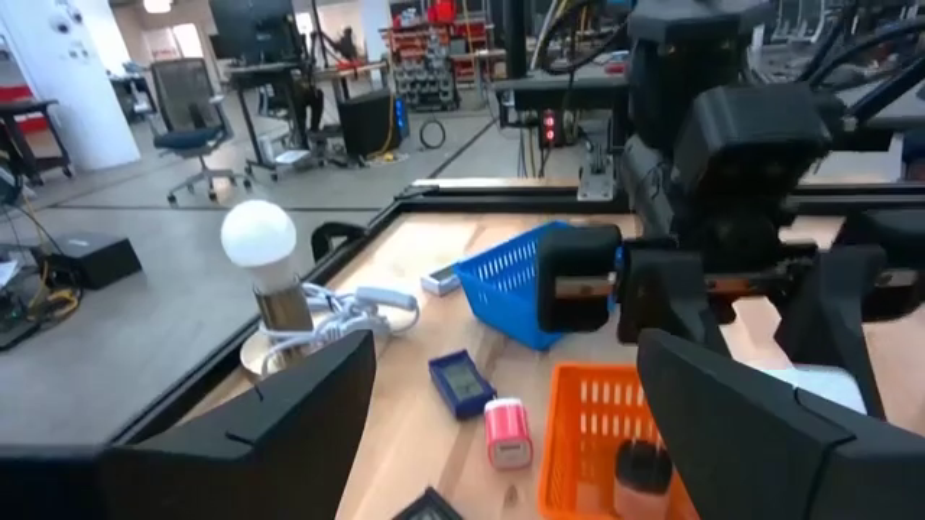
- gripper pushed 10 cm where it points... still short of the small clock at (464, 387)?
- yes
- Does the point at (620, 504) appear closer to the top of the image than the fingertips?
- no
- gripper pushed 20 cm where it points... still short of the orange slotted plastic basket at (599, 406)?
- no
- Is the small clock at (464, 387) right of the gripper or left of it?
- left
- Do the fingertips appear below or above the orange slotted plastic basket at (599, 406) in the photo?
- above
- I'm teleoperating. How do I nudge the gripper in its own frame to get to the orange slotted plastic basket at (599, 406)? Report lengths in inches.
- 2.9 in to the right, 5.3 in down, 6.2 in forward
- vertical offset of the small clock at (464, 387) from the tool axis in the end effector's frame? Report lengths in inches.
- 6.1 in down
